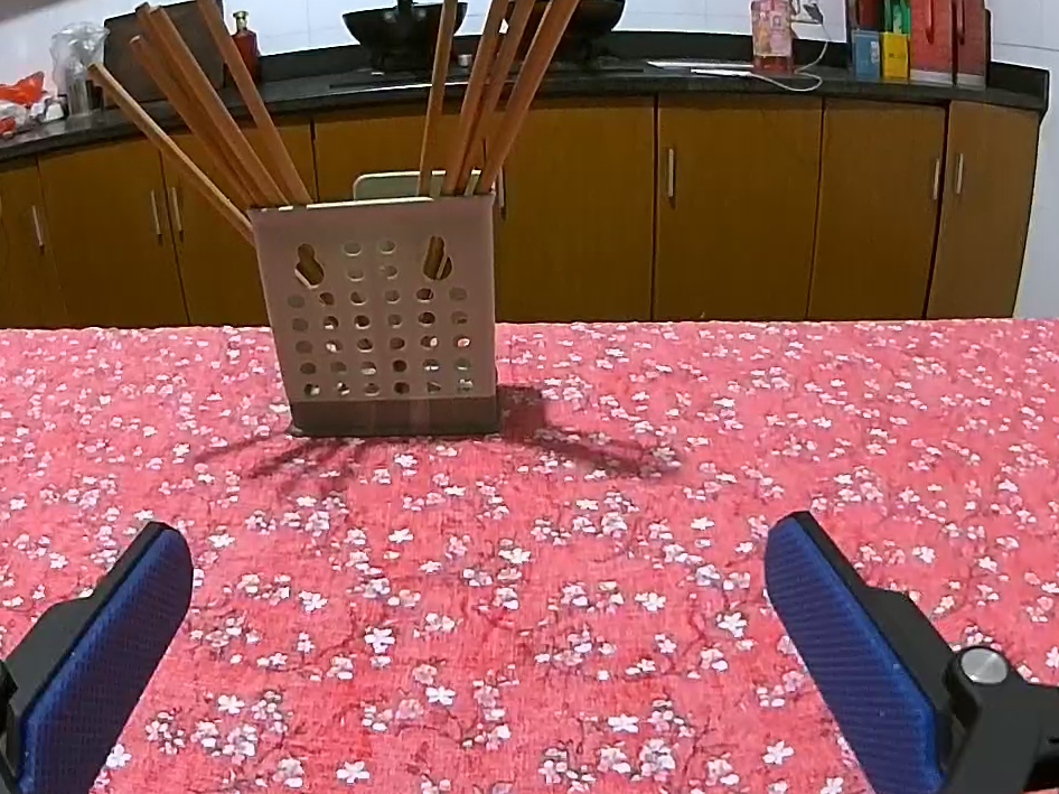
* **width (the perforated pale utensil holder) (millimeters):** 127
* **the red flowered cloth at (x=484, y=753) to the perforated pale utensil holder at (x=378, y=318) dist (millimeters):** 236
